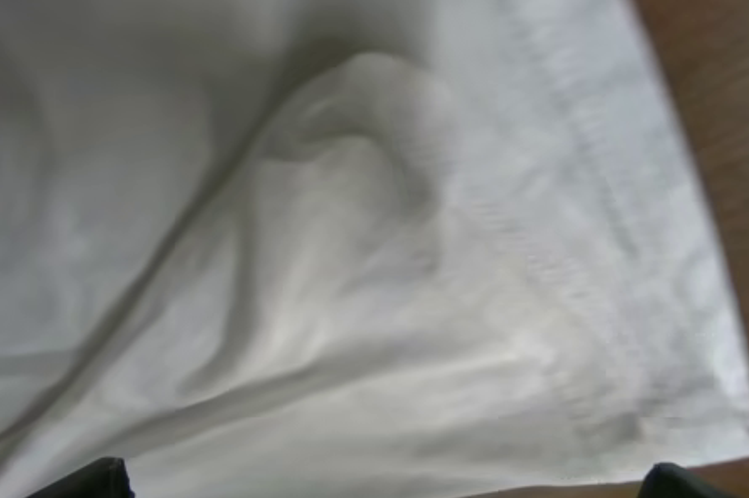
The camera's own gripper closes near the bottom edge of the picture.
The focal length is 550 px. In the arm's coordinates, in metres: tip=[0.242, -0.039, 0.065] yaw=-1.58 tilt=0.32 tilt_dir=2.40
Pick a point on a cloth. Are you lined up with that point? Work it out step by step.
Cloth: pixel (286, 249)
Going straight down, the gripper lands at: (446, 249)
Error right in the picture ≈ -0.049 m
Error up in the picture ≈ -0.007 m
Picture right, in the arm's axes = (cos(yaw), sin(yaw)) = (cos(-1.58), sin(-1.58)) = (-0.009, -1.000)
Picture up, in the arm's axes = (-sin(yaw), cos(yaw)) = (1.000, -0.009)
Move = error right × picture right + error up × picture up = -0.049 × (-0.009, -1.000) + (-0.007) × (1.000, -0.009) = (-0.007, 0.049) m
Target = tip + move = (0.242, -0.039) + (-0.007, 0.049) = (0.235, 0.010) m
Length of the move = √((-0.007)² + 0.049²) = 0.049 m
Lined up (within 0.02 m)? 0.049 ≥ 0.02, so no
